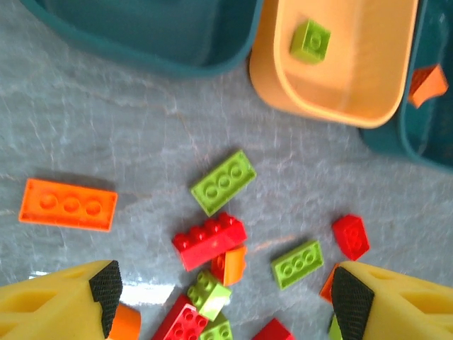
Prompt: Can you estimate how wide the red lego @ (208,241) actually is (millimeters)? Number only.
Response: 31

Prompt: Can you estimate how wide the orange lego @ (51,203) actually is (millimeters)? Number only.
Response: 32

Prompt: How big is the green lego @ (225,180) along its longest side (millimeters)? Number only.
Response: 63

